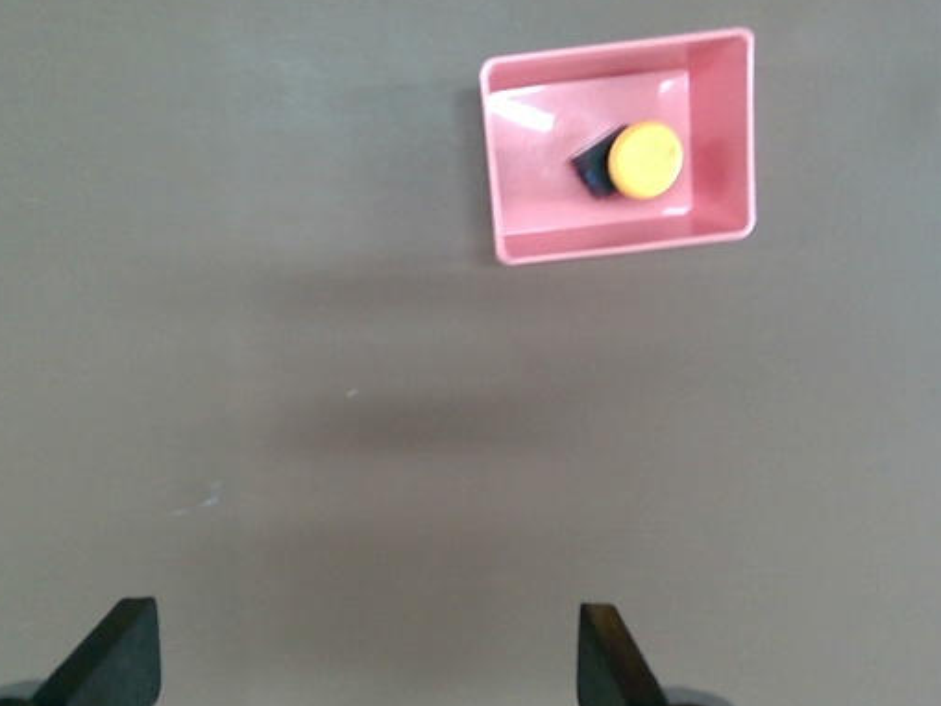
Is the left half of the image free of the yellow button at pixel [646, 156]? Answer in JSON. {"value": "yes"}
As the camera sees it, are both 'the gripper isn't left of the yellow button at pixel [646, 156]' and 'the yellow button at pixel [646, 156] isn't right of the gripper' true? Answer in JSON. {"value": "no"}
